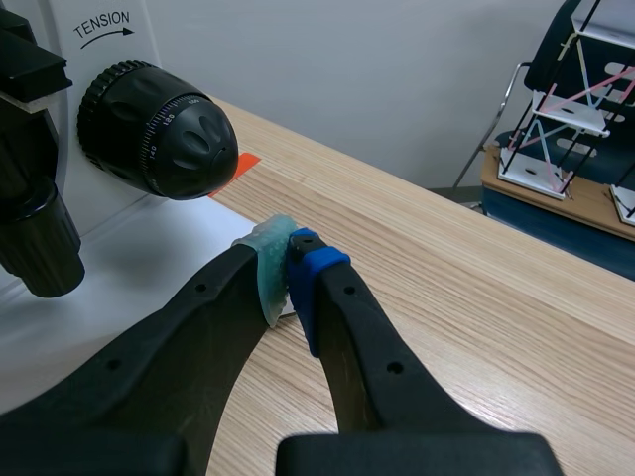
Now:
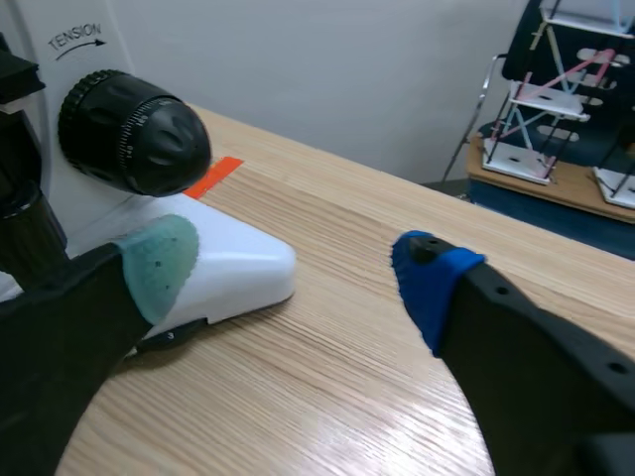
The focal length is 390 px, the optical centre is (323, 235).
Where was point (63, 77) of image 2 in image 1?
[86, 67]
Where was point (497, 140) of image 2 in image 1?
[515, 150]
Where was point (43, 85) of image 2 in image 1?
[69, 83]
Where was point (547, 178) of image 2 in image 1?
[563, 192]
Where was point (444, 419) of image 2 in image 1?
hidden
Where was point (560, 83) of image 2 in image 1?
[584, 97]
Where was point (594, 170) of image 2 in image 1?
[611, 188]
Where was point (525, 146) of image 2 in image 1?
[543, 158]
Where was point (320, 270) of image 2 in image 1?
hidden
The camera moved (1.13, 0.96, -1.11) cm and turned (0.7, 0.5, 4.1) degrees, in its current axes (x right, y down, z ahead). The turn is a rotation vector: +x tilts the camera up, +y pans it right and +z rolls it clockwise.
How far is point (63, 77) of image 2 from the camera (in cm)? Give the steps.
Match in image 1: (86, 67)
Lens distortion: small
With the camera's turn undone = (86, 67) rotated by (-0.7, -0.5, -4.1) degrees = (71, 89)
Shift in y = 89 - 77 = 12 px
Pixels from centre = 89 - 235 = -146 px
Depth = (focal length * move down - pixels from centre * move ahead) / shift = (390 * 0.96 - (-146) * (-1.11)) / 12 = (374.4 - 162.06) / 12 = 212.34 / 12 = 17.7 cm
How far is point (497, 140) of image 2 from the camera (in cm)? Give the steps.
Match in image 1: (515, 150)
Lens distortion: small
With the camera's turn undone = (515, 150) rotated by (-0.7, -0.5, -4.1) degrees = (504, 142)
Shift in x = 504 - 497 = 7 px, too small to triangulate
Depth by eye ≈ 100.5 cm
